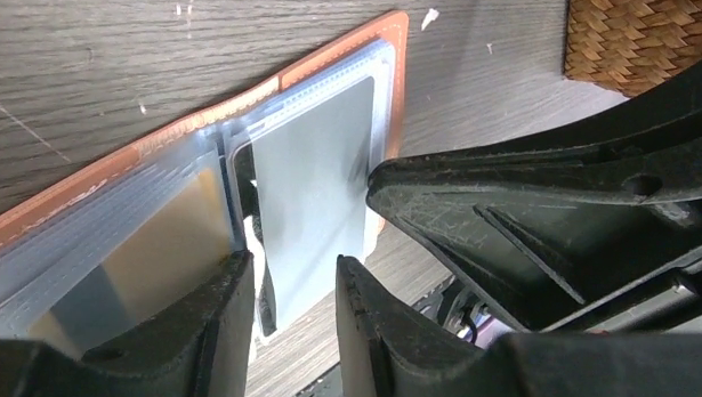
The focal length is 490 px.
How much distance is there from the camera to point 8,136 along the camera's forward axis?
85 mm

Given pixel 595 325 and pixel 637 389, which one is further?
pixel 595 325

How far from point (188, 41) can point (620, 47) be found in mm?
266

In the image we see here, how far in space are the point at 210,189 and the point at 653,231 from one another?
134 mm

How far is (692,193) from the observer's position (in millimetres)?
143

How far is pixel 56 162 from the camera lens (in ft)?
0.31

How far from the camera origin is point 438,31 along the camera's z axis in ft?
0.63

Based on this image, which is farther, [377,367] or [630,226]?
[630,226]

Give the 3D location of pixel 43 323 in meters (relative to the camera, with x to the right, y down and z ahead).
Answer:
(-0.070, 0.029, 0.105)

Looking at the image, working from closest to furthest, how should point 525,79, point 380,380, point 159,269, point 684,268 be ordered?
1. point 380,380
2. point 159,269
3. point 684,268
4. point 525,79

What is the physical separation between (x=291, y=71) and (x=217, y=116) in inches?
1.04

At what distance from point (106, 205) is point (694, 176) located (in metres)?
0.15

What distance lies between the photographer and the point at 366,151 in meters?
0.18

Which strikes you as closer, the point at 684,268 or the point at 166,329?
the point at 166,329

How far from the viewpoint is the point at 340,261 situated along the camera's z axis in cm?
13.7

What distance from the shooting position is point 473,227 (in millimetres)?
171

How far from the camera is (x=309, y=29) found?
136 millimetres

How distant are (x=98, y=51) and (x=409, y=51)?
0.12m

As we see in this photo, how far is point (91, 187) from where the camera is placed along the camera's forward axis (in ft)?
0.34

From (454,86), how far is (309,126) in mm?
100

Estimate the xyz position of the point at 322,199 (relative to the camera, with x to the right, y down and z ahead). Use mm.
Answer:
(-10, 0, 173)

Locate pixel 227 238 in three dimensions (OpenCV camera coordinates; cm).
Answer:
(-3.7, 1.2, 14.3)

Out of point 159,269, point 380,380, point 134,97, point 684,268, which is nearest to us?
point 380,380
